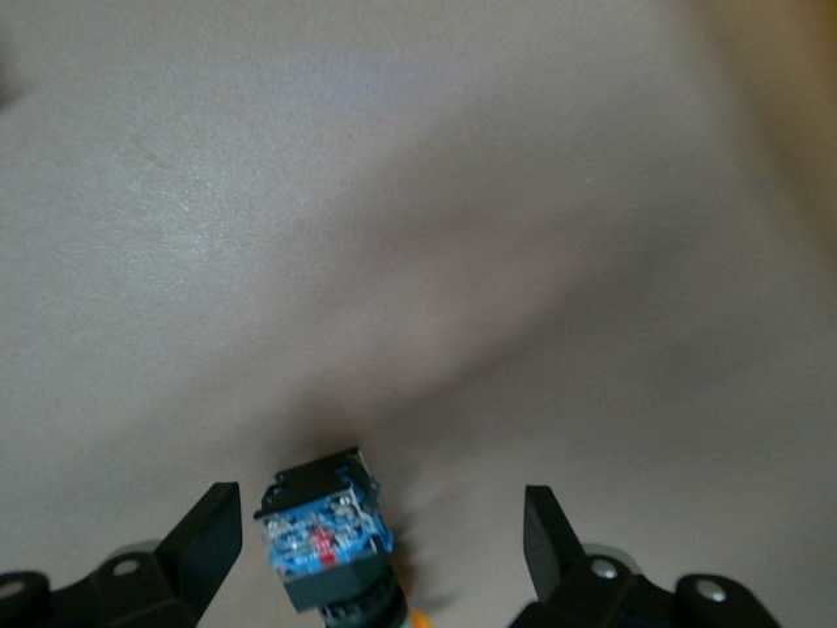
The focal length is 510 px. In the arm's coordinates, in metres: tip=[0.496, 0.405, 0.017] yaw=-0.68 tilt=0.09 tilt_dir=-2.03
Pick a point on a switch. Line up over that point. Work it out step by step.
Switch: pixel (321, 542)
Where the gripper would land: (390, 467)
Offset right in the image ≈ -0.020 m
Offset up in the image ≈ -0.009 m
Image right, in the arm's axes = (cos(yaw), sin(yaw)) = (cos(-0.68), sin(-0.68)) = (0.778, -0.629)
Image up, in the arm's axes = (-sin(yaw), cos(yaw)) = (0.629, 0.778)
Move = offset right * image right + offset up * image up = -0.020 * (0.778, -0.629) + (-0.009) * (0.629, 0.778) = (-0.021, 0.006) m
Goal = tip + move = (0.496, 0.405) + (-0.021, 0.006) = (0.475, 0.411) m
Length of the move = sqrt((-0.021)^2 + 0.006^2) = 0.022 m
Lined up already (within 0.02 m)? 0.022 >= 0.02, so no
